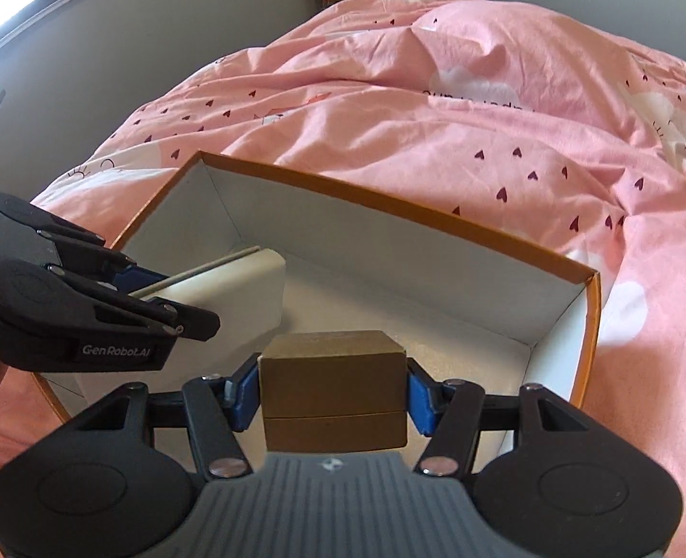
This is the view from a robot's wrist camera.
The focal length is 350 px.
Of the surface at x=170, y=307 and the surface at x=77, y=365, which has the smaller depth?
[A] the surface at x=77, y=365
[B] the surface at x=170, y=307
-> [A]
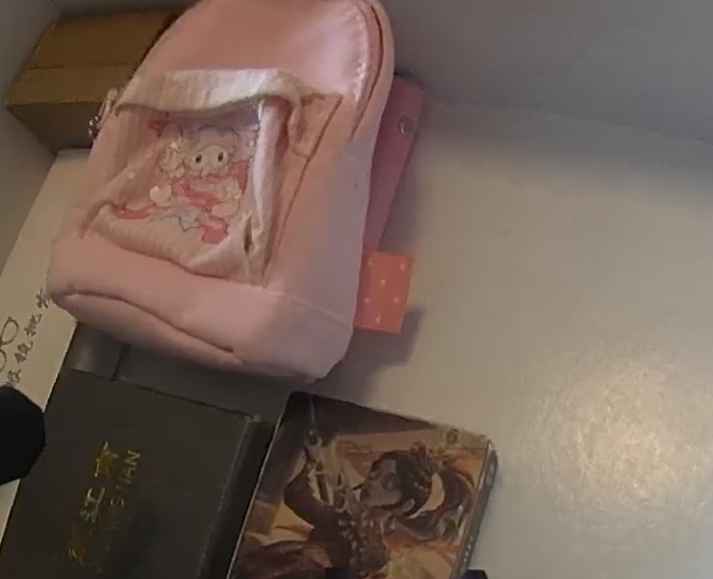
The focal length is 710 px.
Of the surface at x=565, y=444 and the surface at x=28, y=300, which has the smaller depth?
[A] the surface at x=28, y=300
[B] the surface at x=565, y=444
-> [B]
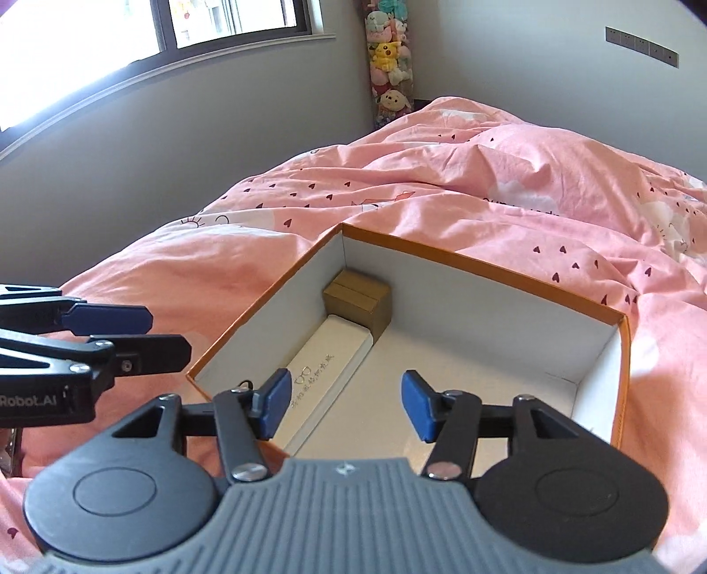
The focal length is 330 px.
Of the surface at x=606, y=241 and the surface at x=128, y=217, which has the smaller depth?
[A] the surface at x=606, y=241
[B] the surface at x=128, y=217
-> [A]
